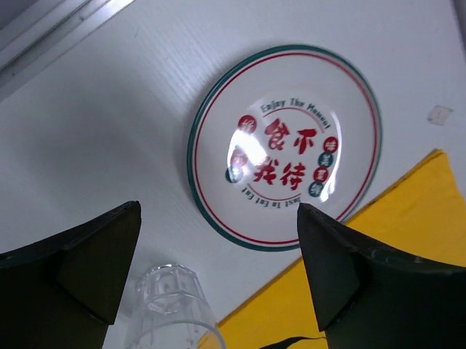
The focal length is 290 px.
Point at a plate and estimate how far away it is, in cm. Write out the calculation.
Position in the image: (285, 134)
Edges: (194, 197), (373, 95)
Span in pixels = sqrt((373 - 194)^2 + (197 - 95)^2) = 206 px
Real span ≈ 20.5 cm
Depth = focal length * real span / span in pixels = 290 * 20.5 / 206 = 28.9 cm
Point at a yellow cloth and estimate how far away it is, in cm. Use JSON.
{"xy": [418, 217], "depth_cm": 36.1}
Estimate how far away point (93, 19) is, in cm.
22.0
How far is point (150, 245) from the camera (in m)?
0.286
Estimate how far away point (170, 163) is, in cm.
26.6
